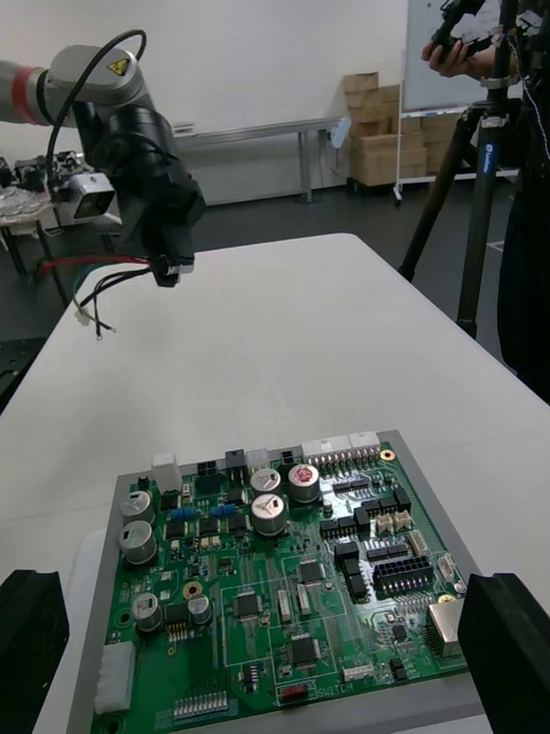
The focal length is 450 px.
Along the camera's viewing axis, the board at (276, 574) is 23 cm out.
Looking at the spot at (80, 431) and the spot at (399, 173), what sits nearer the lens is the spot at (80, 431).
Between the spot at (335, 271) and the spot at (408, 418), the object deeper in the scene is the spot at (335, 271).
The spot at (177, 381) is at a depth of 67 cm.
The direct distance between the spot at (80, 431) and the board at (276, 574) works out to 43 cm.
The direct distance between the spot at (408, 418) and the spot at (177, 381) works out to 33 cm.
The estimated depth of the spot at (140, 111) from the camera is 50 cm.
